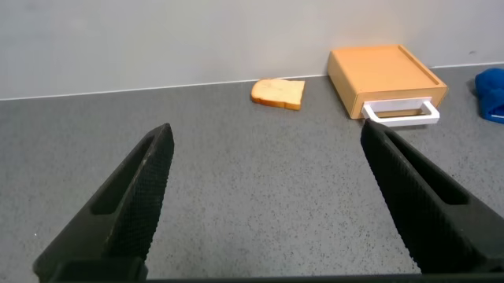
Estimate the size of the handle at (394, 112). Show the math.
Physical size: about 15.2 cm
Edge pixels: (363, 115), (436, 110)
Size in the image = sqrt((436 - 363)^2 + (115 - 110)^2) = 73 px
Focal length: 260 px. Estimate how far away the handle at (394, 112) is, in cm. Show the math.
Distance from the camera = focal length * physical size / size in the image = 260 * 15.2 / 73 = 54.1 cm
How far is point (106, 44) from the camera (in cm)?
65.8
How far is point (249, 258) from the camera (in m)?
0.387
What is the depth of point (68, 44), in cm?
65.5
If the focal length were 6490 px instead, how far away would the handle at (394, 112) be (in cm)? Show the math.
Distance from the camera = focal length * physical size / size in the image = 6490 * 15.2 / 73 = 1351.3 cm
